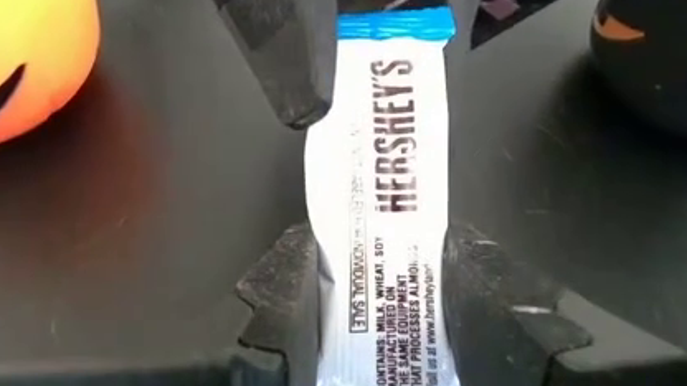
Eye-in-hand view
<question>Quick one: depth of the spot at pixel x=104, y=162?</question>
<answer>11.9 inches.</answer>
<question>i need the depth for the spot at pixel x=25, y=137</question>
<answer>12.1 inches.</answer>
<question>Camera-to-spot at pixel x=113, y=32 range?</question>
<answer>14.2 inches.</answer>
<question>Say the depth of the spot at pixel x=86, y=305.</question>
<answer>10.2 inches.</answer>
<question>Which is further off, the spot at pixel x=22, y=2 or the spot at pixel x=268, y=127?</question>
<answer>The spot at pixel x=268, y=127.</answer>
